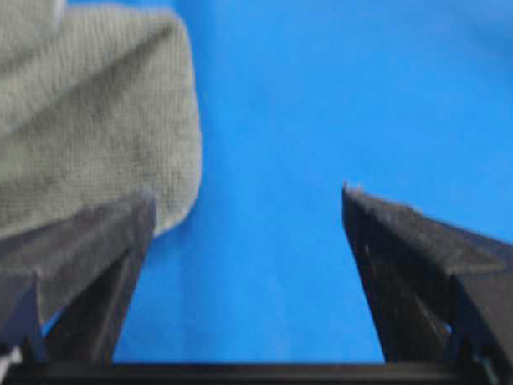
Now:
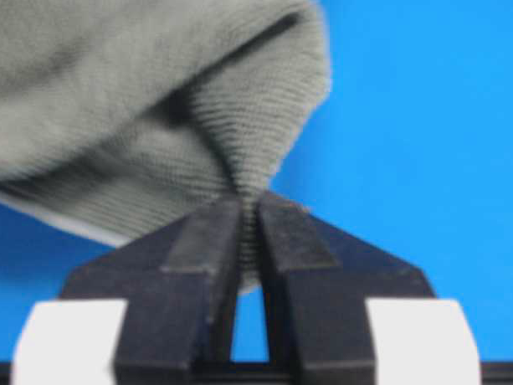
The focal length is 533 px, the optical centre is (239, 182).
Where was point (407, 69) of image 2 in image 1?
[293, 105]
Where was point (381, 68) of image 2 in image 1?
[267, 106]
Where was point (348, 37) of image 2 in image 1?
[233, 80]
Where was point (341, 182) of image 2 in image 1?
[241, 215]
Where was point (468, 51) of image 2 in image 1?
[347, 86]
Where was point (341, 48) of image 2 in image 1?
[228, 90]
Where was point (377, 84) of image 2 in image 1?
[265, 121]
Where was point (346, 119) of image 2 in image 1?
[239, 155]
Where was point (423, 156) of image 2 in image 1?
[319, 186]
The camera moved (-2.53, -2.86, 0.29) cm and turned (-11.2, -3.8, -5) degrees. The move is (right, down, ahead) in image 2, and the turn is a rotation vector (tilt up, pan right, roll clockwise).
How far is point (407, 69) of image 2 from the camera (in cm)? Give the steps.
Match in image 1: (293, 105)
Lens distortion: small
Corrected for the turn = (293, 105) rotated by (11.2, 3.8, 5) degrees = (344, 0)
Disparity in y = 0 - 69 = -69 px
Pixels from centre = 0 - 182 = -182 px
Depth = (focal length * move down - pixels from centre * move ahead) / disparity = (533 * (-2.86) - (-182) * 0.29) / (-69) = (-1524.38 - (-52.78)) / (-69) = -1471.6 / (-69) = 21.3 cm
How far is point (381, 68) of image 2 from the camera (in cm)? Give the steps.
Match in image 1: (267, 106)
Lens distortion: small
Corrected for the turn = (267, 106) rotated by (11.2, 3.8, 5) degrees = (317, -1)
Disparity in y = -1 - 68 = -69 px
Pixels from centre = -1 - 182 = -183 px
Depth = (focal length * move down - pixels from centre * move ahead) / disparity = (533 * (-2.86) - (-183) * 0.29) / (-69) = (-1524.38 - (-53.07)) / (-69) = -1471.31 / (-69) = 21.3 cm
